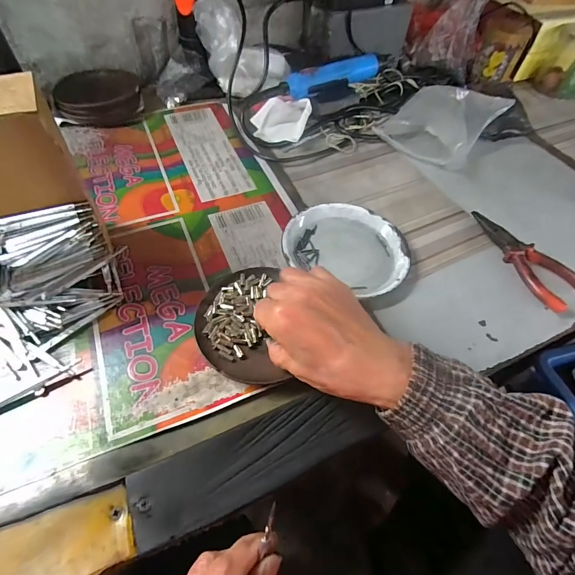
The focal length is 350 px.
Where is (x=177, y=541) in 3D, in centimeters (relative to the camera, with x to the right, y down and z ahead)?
(-7.0, 16.2, 22.4)

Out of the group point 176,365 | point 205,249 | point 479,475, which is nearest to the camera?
point 479,475

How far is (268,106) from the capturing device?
517 mm

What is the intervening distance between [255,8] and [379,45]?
0.241m

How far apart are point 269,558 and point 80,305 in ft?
0.838

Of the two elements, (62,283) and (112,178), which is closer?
(62,283)

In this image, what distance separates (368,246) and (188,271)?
199 mm

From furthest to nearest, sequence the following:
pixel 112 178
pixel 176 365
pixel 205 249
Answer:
pixel 112 178
pixel 205 249
pixel 176 365

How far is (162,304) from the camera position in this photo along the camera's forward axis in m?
0.336

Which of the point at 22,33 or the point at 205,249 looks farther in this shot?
the point at 22,33

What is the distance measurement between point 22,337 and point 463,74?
0.768 m

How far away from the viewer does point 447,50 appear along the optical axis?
62.3cm

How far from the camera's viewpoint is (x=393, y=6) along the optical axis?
597 millimetres

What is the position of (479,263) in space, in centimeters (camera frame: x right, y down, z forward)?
(21.8, -2.8, 39.6)

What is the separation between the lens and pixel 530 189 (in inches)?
18.98

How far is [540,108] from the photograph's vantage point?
2.135 ft

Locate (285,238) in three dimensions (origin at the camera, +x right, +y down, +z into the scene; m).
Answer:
(-0.002, -0.052, 0.376)

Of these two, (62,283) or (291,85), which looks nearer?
(62,283)

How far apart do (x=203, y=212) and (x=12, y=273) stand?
0.193m

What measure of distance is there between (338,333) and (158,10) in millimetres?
568

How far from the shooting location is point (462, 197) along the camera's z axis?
475 mm

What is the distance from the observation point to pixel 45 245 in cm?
33.6

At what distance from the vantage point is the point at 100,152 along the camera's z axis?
46.8cm
